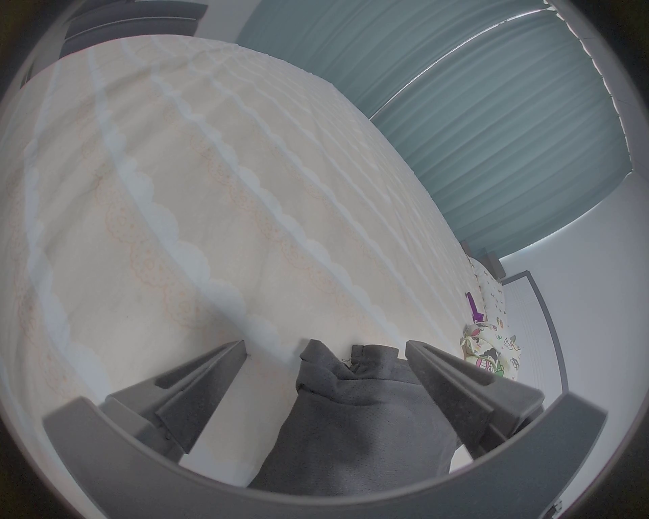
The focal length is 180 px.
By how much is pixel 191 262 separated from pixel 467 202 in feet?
5.626

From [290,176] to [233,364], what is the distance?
0.529 ft

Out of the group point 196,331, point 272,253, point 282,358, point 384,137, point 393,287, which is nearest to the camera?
point 196,331

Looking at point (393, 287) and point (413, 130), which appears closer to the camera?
point (393, 287)

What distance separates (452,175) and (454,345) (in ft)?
4.484

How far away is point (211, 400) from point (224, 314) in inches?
1.69

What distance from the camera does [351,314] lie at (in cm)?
14.0

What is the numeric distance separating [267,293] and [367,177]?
0.922ft

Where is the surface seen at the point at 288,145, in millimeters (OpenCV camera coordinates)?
(-40, -135, 182)

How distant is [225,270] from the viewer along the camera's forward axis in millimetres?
92

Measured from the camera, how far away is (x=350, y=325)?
134 millimetres

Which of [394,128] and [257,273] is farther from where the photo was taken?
[394,128]

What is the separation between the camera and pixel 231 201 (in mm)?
111

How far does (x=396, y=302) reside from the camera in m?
0.192

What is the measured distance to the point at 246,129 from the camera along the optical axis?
146 mm

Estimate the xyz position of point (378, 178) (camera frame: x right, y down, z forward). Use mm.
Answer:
(114, -167, 333)

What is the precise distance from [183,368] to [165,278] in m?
0.045

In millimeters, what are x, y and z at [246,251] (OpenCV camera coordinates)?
(-48, -5, 105)

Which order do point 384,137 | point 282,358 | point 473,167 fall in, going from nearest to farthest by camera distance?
1. point 282,358
2. point 384,137
3. point 473,167

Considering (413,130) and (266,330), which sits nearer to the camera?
(266,330)

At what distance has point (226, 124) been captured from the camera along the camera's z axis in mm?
132

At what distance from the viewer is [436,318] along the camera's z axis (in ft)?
0.849

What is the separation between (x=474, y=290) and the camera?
27.64 inches
